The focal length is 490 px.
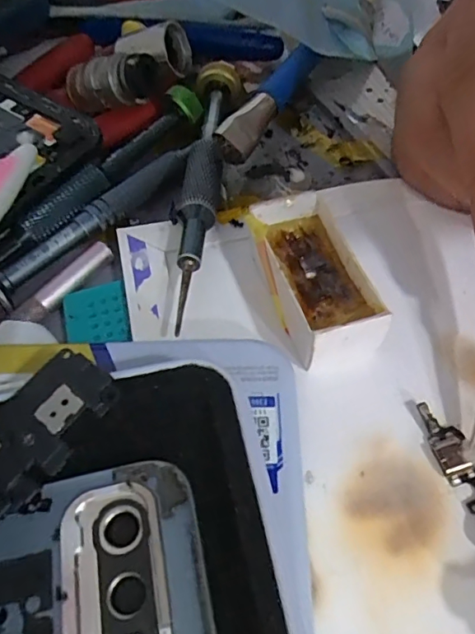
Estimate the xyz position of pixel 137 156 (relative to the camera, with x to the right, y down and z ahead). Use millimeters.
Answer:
(-36, -58, 180)

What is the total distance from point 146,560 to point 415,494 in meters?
0.060

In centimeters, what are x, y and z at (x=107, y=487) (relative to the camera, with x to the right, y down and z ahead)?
(-2.5, 3.3, 9.5)

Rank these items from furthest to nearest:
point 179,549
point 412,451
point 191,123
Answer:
1. point 191,123
2. point 412,451
3. point 179,549

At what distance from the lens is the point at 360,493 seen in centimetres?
10.9

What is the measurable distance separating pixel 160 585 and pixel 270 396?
1.80 inches

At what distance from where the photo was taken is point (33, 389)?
97mm

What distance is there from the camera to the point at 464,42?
140 millimetres

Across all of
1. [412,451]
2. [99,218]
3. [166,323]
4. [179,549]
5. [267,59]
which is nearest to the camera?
[179,549]

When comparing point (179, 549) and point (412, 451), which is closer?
point (179, 549)

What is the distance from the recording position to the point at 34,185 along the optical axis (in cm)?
16.1

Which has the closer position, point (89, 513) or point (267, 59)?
point (89, 513)

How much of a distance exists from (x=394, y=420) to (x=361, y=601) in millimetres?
42

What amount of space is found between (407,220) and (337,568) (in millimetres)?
108

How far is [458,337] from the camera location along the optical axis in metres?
0.132

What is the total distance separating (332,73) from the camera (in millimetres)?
232

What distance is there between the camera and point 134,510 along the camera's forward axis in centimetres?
9.3

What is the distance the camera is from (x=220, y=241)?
156 millimetres

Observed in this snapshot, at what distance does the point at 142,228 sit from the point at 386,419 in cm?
9.5

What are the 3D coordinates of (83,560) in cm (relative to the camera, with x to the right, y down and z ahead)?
(-2.8, 4.4, 8.8)

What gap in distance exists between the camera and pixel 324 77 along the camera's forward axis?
231 millimetres

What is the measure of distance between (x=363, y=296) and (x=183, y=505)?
69 mm

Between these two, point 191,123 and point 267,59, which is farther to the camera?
point 267,59
